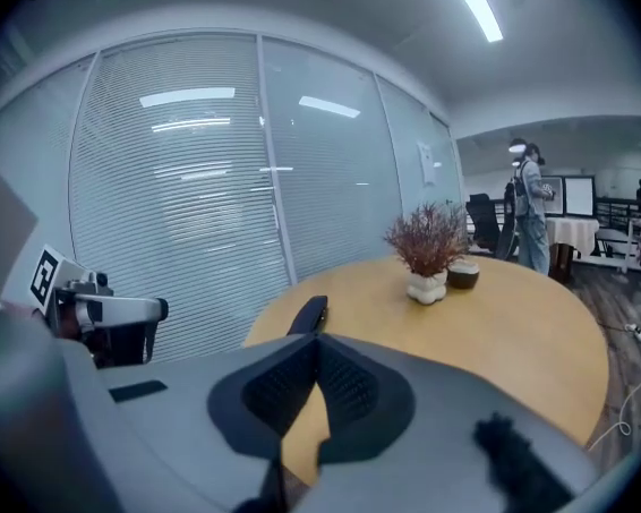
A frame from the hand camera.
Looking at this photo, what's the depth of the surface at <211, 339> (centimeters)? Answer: 70.7
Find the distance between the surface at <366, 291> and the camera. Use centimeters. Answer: 52.9
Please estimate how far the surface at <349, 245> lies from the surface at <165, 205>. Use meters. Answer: 1.038
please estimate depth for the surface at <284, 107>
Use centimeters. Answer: 79.2
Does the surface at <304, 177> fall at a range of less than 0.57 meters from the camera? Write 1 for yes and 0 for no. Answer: 0
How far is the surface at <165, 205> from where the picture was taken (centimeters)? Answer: 57.2
